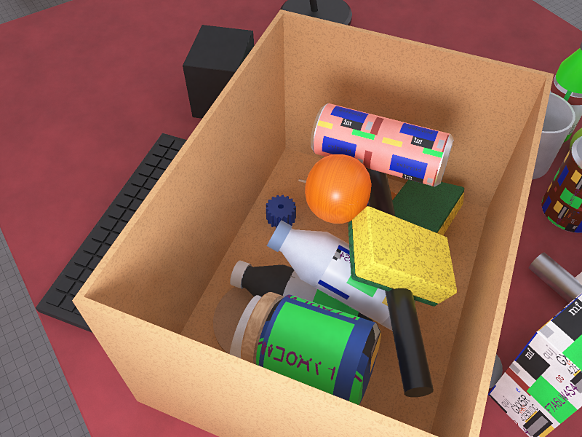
Q: How far away from the viewer does pixel column 228, row 422 sit (mm)? Roughly is fine.
A: 521 mm
Q: Pick the farther one: the bottle located at column 329, row 269 or the jar located at column 312, row 344.
A: The bottle
Q: The sponge located at column 400, row 256 and the box located at column 214, row 64: which one is nearer to the camera?
A: The sponge
Q: Estimate depth: pixel column 258, row 419. In mm, please. Roughly is fine.
A: 475 mm
Q: What's the depth of pixel column 504, row 180 in this frame (mm)? Roughly is fine.
A: 655 mm
Q: So how far away from us is pixel column 220, row 400 in this picture (mm)? Roughly is fine.
A: 477 mm
